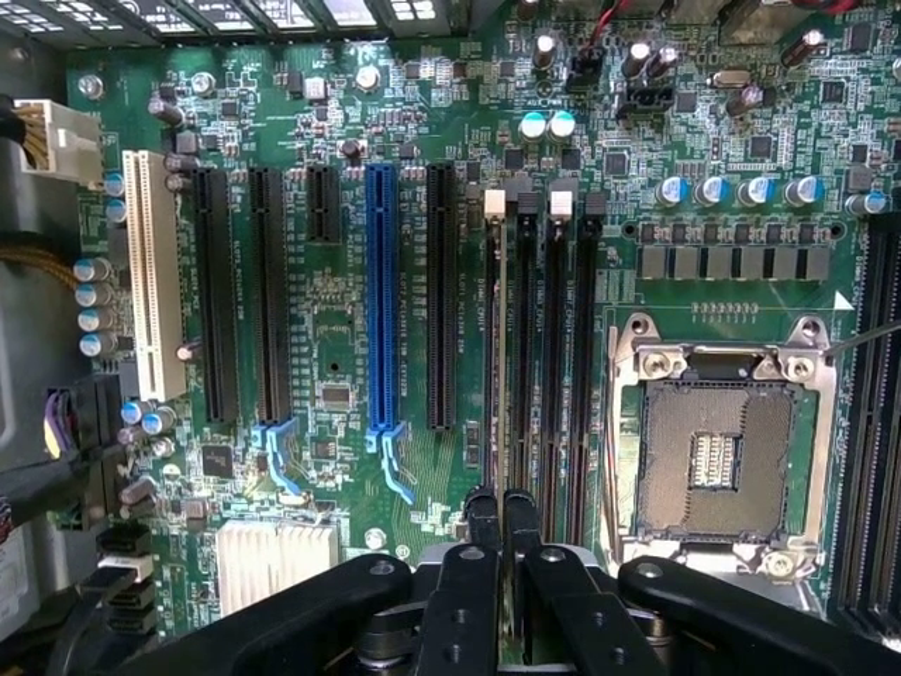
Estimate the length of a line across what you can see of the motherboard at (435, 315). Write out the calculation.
Physical size ~ 27.1 cm
Edges: (83, 327), (878, 301)
Size in pixels = sqrt((878 - 83)**2 + (327 - 301)**2) = 795 px
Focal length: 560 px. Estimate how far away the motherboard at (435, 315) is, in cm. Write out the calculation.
Depth = focal length * physical size / size in pixels = 560 * 27.1 / 795 = 19.1 cm
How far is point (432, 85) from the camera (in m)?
0.185
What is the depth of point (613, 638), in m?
0.078
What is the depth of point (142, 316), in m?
0.190
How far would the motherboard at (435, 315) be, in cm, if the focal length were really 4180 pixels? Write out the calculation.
Depth = focal length * physical size / size in pixels = 4180 * 27.1 / 795 = 142.5 cm
